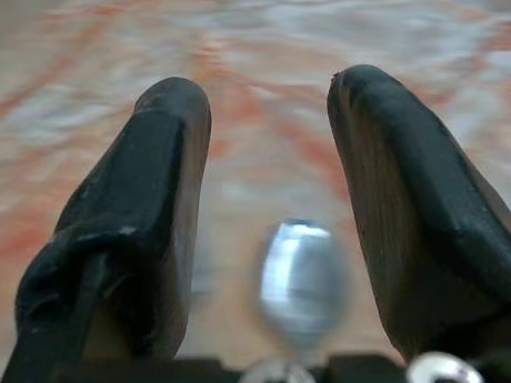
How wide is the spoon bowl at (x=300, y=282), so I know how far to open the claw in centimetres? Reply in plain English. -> Around 3.6 centimetres across.
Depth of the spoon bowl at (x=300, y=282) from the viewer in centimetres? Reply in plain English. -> The camera is 18.6 centimetres from the spoon bowl at (x=300, y=282).
